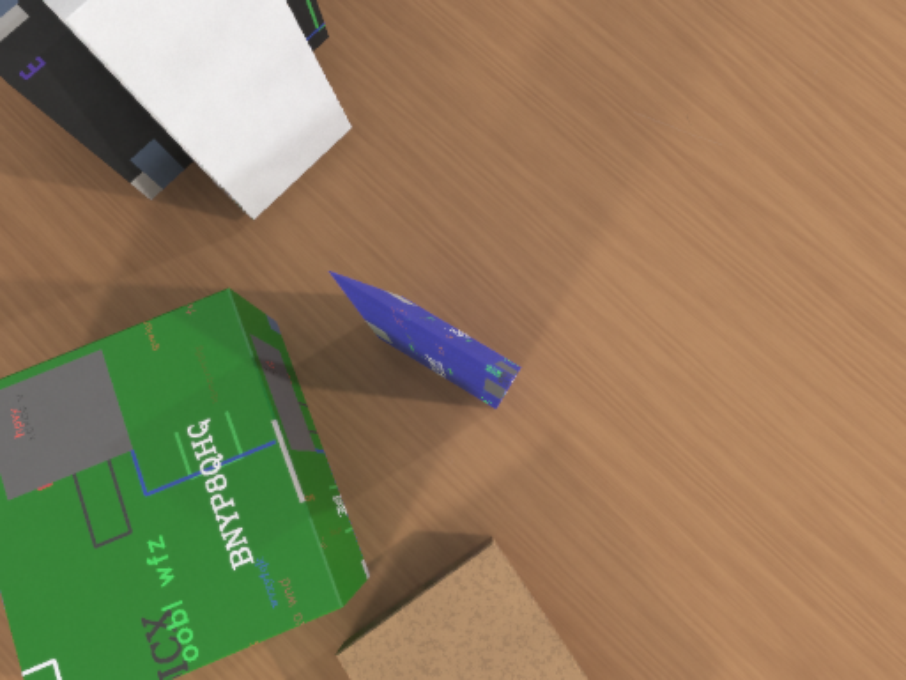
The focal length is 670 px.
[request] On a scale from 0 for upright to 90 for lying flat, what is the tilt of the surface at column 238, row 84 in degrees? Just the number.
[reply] 13
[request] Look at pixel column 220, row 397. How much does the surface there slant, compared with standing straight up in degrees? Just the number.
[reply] 90
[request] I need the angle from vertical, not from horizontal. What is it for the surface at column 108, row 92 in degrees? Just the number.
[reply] 0
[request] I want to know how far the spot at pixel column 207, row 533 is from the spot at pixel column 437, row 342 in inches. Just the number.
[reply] 4.3
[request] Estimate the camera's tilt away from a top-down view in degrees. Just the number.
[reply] 10
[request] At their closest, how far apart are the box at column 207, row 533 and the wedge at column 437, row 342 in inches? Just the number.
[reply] 1.6
